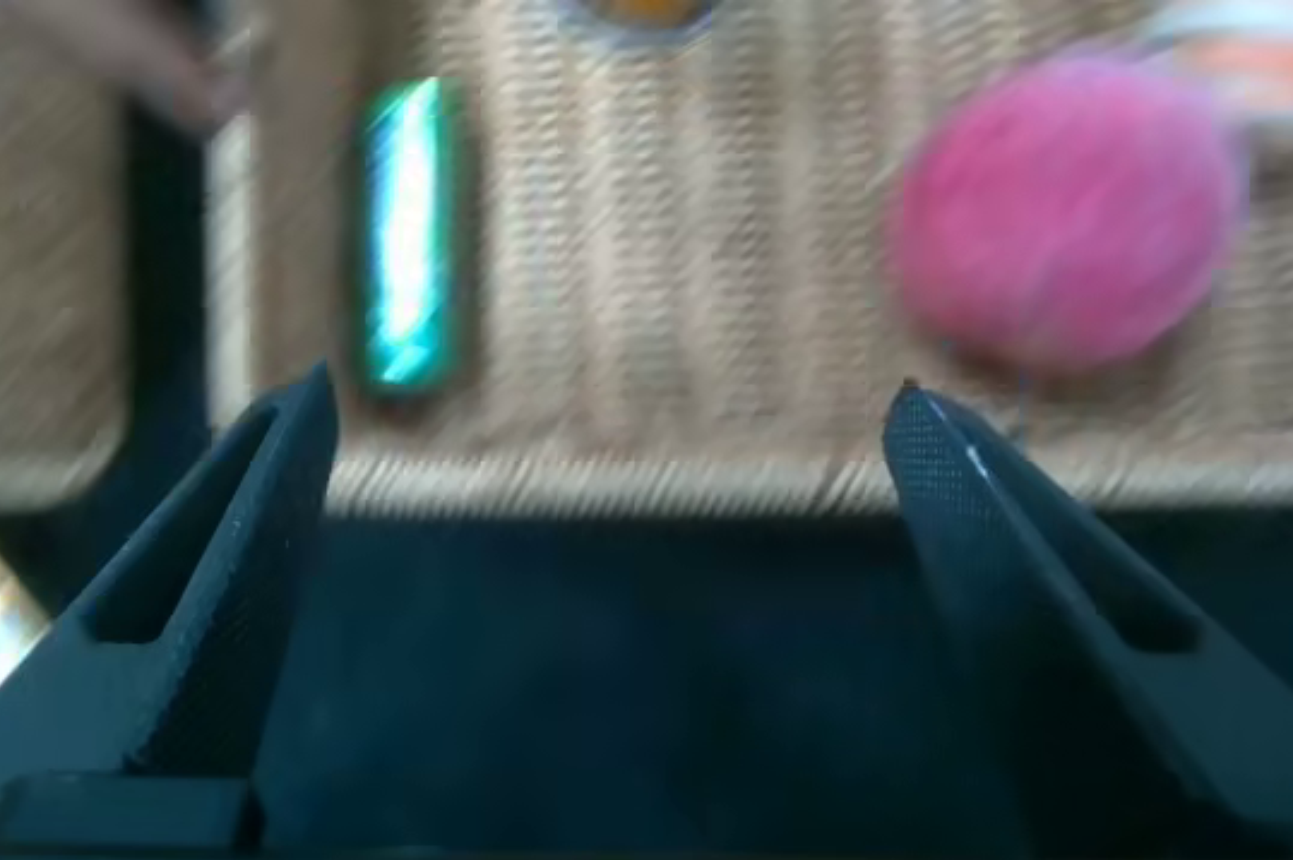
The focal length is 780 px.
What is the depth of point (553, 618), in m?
0.23
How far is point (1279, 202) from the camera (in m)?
0.21
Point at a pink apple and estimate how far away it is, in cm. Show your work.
Position in the image: (1070, 215)
Endpoints: (931, 135), (1212, 275)
Span in the image = √((1212 - 931)² + (275 - 135)²) = 314 px
True span ≈ 6.2 cm
Depth = focal length × true span / span in the image = 780 × 6.2 / 314 = 15.4 cm
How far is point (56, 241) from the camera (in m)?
0.22
